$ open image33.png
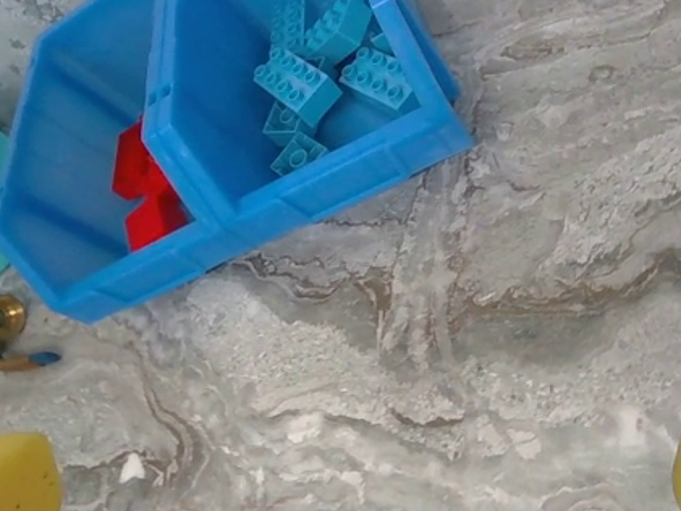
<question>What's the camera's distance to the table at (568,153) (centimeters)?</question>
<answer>About 34.0 cm</answer>
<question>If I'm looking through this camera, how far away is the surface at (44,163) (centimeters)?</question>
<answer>About 46.8 cm</answer>
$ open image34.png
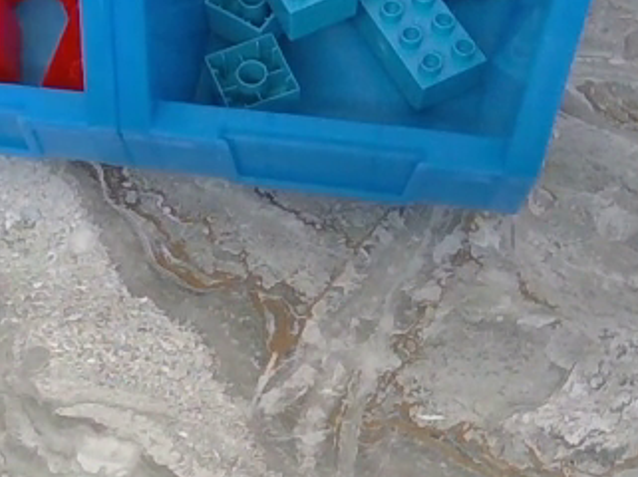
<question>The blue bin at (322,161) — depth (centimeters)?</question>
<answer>About 29.5 cm</answer>
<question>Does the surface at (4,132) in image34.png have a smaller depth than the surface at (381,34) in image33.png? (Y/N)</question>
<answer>Y</answer>
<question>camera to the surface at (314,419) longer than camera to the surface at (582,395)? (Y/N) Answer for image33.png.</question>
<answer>Y</answer>
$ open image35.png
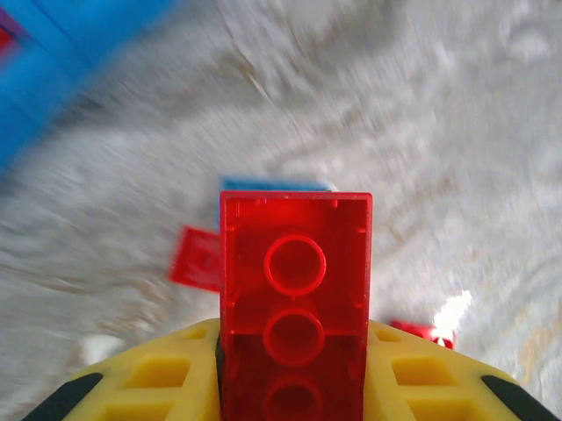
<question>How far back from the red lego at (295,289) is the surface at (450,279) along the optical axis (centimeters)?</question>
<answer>About 14.7 cm</answer>
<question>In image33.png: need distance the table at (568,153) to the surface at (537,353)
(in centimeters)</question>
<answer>About 11.3 cm</answer>
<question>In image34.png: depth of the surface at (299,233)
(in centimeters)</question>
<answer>About 33.2 cm</answer>
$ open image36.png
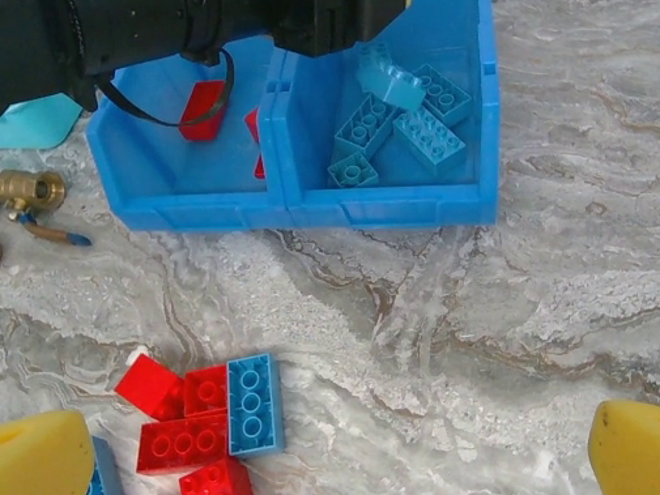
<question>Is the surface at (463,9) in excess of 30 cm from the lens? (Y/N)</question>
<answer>Y</answer>
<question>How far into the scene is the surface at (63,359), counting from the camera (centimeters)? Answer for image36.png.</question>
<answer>About 42.4 cm</answer>
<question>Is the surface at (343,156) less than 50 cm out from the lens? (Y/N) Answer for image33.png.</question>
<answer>Y</answer>
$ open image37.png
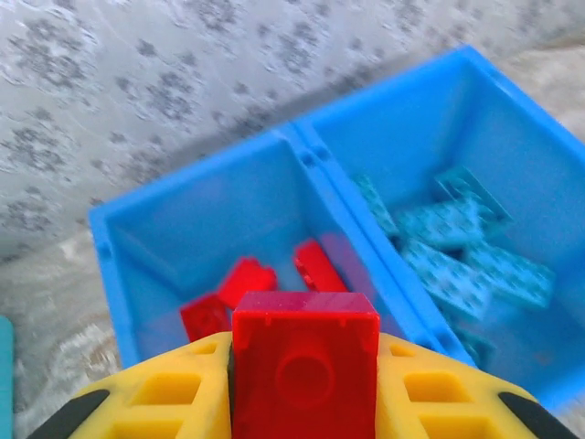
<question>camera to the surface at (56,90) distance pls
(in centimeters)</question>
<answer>About 25.3 cm</answer>
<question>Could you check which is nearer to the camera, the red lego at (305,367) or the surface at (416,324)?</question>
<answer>The red lego at (305,367)</answer>
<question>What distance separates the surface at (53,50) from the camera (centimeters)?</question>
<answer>About 23.2 cm</answer>
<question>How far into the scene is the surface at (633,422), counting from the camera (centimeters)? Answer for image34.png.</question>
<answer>About 30.6 cm</answer>
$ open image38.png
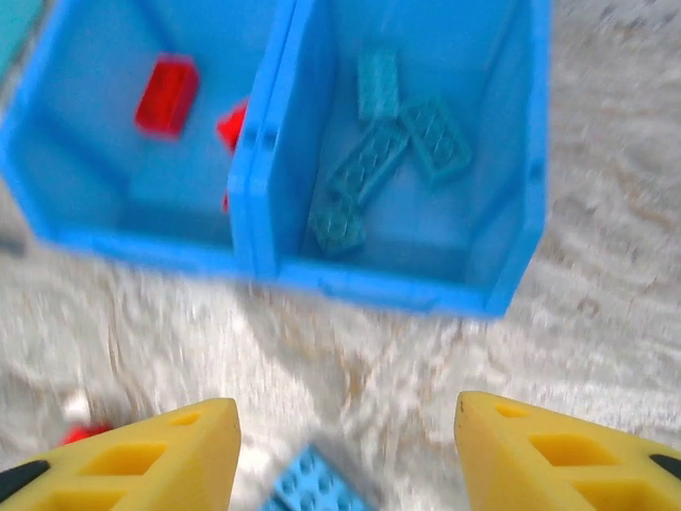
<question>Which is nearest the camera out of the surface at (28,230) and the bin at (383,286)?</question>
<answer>The bin at (383,286)</answer>
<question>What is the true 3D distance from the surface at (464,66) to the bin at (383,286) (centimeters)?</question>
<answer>About 22.4 cm</answer>
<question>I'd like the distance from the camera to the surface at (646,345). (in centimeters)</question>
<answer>About 29.1 cm</answer>
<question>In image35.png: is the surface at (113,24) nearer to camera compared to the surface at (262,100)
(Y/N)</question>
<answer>Y</answer>
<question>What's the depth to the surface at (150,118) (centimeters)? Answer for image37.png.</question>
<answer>About 30.6 cm</answer>
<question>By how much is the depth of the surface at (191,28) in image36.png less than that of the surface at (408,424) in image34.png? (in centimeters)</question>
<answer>6.9 cm</answer>
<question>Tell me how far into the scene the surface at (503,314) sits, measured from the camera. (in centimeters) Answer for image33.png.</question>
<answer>About 32.3 cm</answer>
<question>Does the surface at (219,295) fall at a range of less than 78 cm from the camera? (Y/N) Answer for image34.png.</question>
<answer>Y</answer>
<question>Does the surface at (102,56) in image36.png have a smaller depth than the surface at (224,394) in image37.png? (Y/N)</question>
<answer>N</answer>
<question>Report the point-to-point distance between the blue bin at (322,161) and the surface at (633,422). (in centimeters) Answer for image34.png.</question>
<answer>About 15.0 cm</answer>
